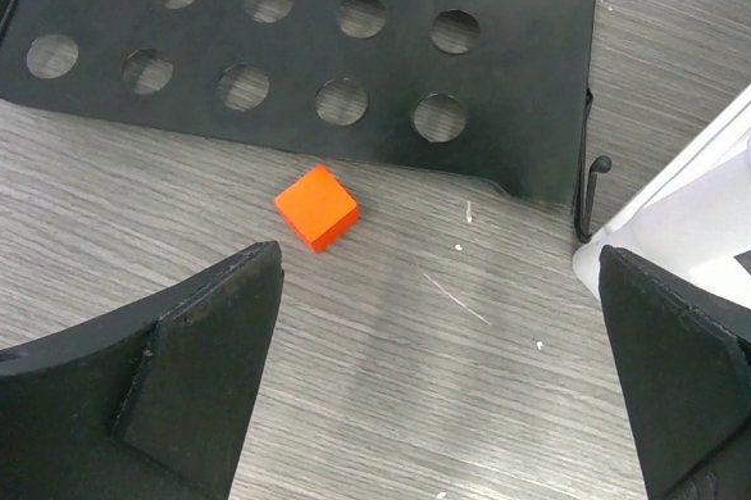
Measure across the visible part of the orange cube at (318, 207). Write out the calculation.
True size ≈ 2.6 cm
Endpoints: (294, 228), (343, 187)
Size in pixels = sqrt((343 - 294)^2 + (228 - 187)^2) = 64 px
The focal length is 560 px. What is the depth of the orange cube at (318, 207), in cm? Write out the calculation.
Distance = focal length * true size / size in pixels = 560 * 2.6 / 64 = 22.8 cm
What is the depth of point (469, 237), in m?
0.252
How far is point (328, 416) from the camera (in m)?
0.222
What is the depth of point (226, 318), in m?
0.113
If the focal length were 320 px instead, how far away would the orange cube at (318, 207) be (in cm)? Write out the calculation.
Distance = focal length * true size / size in pixels = 320 * 2.6 / 64 = 13.0 cm
